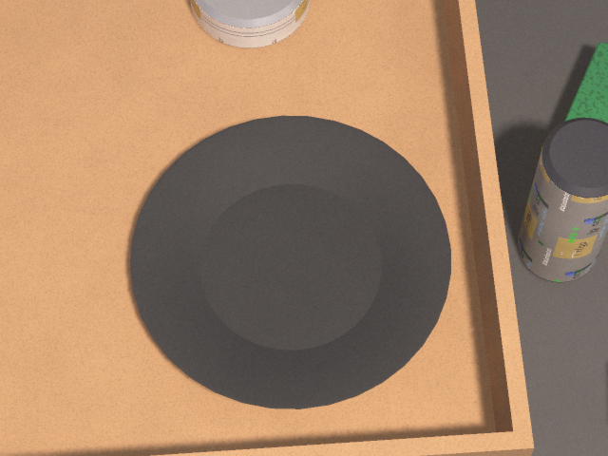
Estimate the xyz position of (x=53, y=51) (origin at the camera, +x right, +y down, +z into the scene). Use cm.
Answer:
(-17.5, -12.3, 113.7)

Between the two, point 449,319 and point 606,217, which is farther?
point 449,319

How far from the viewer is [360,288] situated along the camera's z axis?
1056mm

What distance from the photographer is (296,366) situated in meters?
1.03

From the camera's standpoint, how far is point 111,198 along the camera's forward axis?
1089mm

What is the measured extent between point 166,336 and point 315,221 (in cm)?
12.8

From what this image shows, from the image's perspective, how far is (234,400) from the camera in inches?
40.47

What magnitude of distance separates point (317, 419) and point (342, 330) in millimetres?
61

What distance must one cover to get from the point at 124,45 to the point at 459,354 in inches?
12.69

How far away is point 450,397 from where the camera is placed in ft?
3.37

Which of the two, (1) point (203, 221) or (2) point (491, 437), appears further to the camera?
(1) point (203, 221)

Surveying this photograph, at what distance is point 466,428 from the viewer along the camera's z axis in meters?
1.02

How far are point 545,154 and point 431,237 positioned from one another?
12.8 centimetres

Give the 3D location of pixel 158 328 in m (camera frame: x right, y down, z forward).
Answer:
(-0.092, 0.063, 1.031)

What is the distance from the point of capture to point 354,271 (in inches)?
41.76

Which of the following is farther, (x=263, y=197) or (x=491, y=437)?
(x=263, y=197)

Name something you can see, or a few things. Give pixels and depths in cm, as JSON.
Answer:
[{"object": "can", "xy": [567, 202], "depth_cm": 95.8}]

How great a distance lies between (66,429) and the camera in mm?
1020
